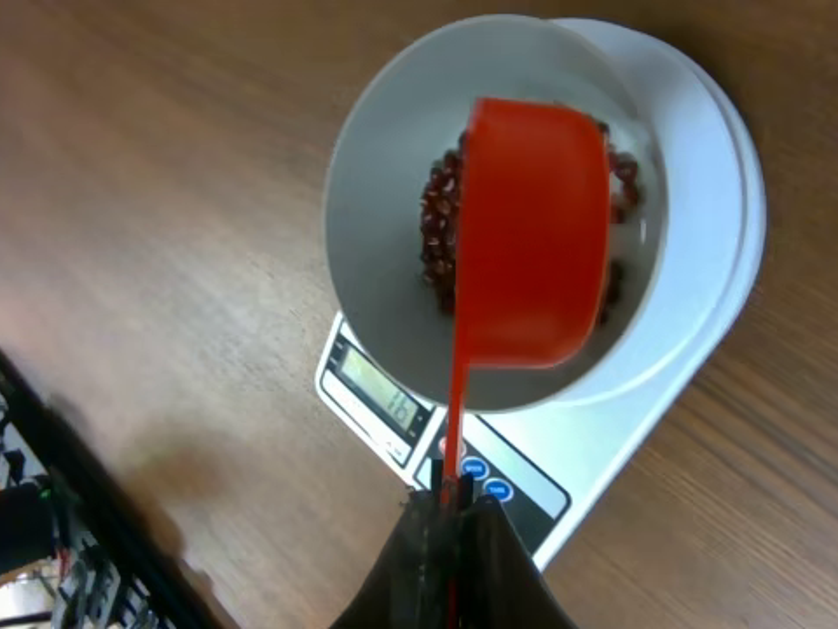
| distance, fingertips to the bowl at pixel [494, 55] | 14.4 centimetres |
| claw alignment to the scoop at pixel [533, 217] | right: 1.2 centimetres, then up: 4.5 centimetres |
| the display at pixel [393, 404] lateral side vs the fingertips | left |
| sideways move to the scale at pixel [549, 451] | right: 3.4 centimetres |
| the scoop at pixel [533, 217] depth (from camera) | 9.9 centimetres |
| forward gap from the jaw tips along the tool axis to the scale at pixel [549, 451] | 11.9 centimetres |
